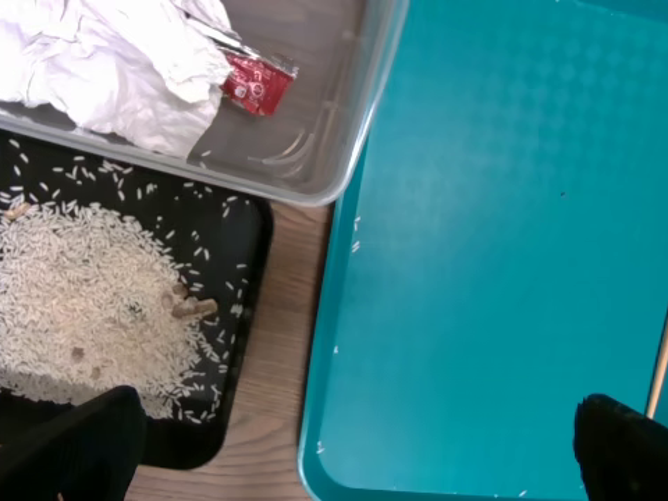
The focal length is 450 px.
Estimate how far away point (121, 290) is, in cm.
30.3
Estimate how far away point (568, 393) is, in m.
0.362
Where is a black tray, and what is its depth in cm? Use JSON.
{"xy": [242, 237], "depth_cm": 31.1}
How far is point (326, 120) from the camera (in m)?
0.305
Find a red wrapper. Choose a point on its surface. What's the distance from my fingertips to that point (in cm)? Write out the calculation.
Where the fingertips would meet: pixel (358, 412), depth ≈ 9.5 cm
Red wrapper: pixel (256, 86), depth ≈ 26.4 cm
Ahead = object depth - fingertip depth = 26.4 - 9.5 = 16.9 cm
Right of the fingertips ≈ -6.1 cm
Down from the fingertips ≈ -13.1 cm
Distance = √(ahead² + right² + down²) = √(16.9² + (-6.1)² + (-13.1)²) = 22.2 cm
